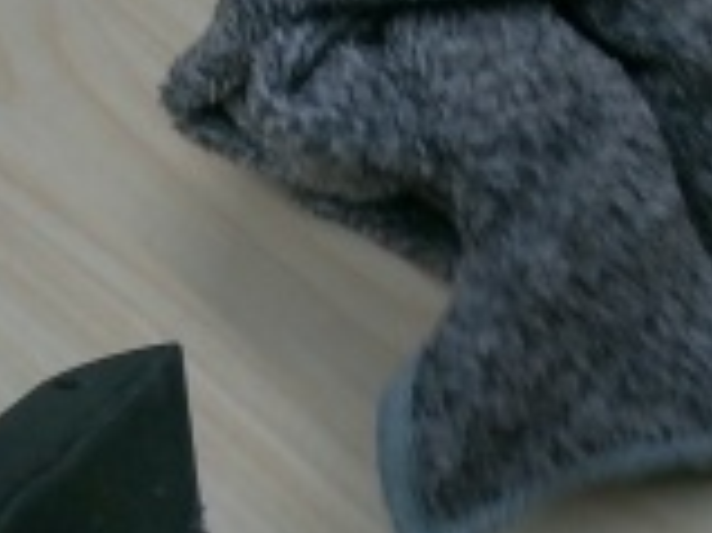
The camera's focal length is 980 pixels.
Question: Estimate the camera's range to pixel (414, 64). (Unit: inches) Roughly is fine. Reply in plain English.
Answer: The distance between the lens and pixel (414, 64) is 6in.

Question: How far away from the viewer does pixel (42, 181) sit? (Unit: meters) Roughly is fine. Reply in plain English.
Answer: Measured from the camera, pixel (42, 181) is 0.23m away.

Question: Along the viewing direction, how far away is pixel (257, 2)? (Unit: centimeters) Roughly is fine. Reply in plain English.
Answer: Along the camera's viewing axis, pixel (257, 2) is 16cm out.

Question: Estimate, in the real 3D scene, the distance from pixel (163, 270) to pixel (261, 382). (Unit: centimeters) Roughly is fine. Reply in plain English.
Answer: The 3D distance between pixel (163, 270) and pixel (261, 382) comes to 4cm.

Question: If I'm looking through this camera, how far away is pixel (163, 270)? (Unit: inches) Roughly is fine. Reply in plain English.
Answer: In camera coordinates, pixel (163, 270) has a depth of 8in.

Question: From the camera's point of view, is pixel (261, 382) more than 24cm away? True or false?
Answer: False.

